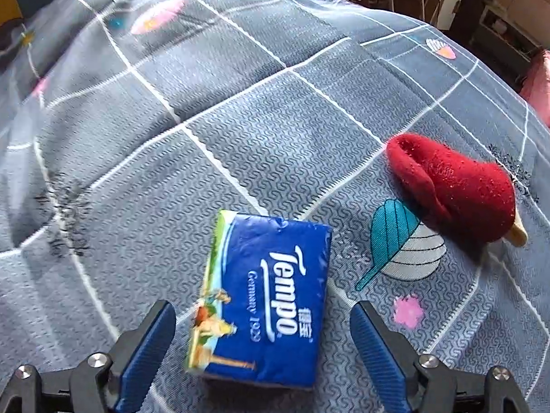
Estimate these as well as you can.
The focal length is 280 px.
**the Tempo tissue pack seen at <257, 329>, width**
roughly 2.0 in

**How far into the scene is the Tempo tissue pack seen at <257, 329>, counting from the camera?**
roughly 4.1 in

